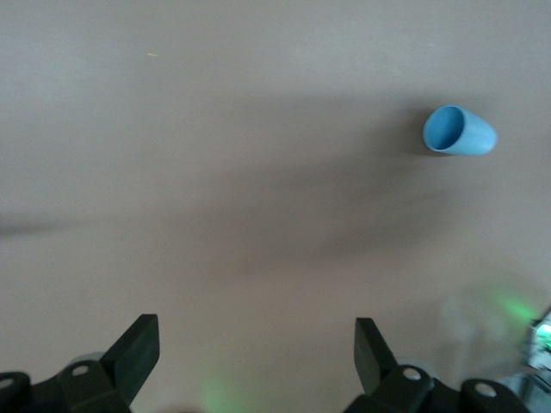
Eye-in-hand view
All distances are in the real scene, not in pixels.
how far the spot at <267, 184> from the spot at <126, 104>
Answer in a sentence.
It's about 230 mm.
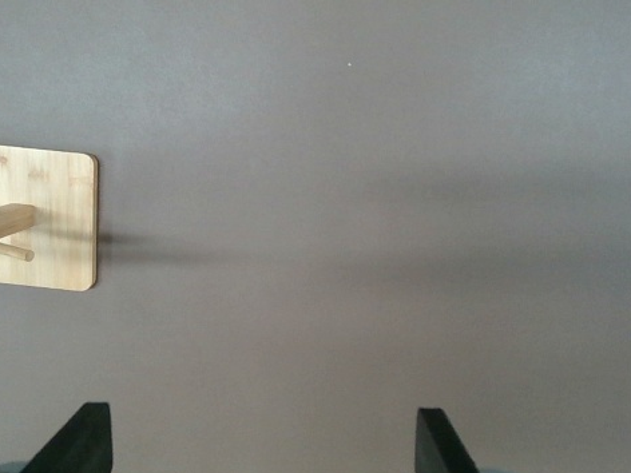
how far the spot at <488, 410> from the spot at <91, 60>
Answer in a sentence.
It's about 620 mm.
